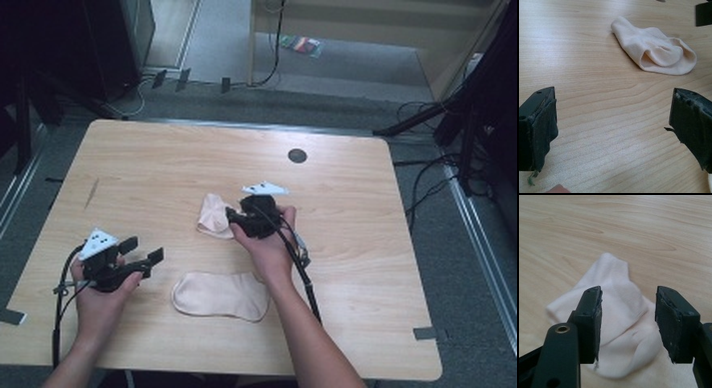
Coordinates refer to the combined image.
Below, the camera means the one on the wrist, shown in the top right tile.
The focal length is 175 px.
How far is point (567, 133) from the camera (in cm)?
12.5
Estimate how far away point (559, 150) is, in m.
0.115
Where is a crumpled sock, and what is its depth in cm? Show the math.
Location: (656, 50)
Edges: (612, 30), (691, 69)
Size in the image = √((691 − 612)² + (69 − 30)²) = 88 px
Real size ≈ 11.4 cm
Distance = focal length × real size ÷ size in the image = 175 × 11.4 ÷ 88 = 22.7 cm
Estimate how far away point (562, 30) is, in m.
0.212
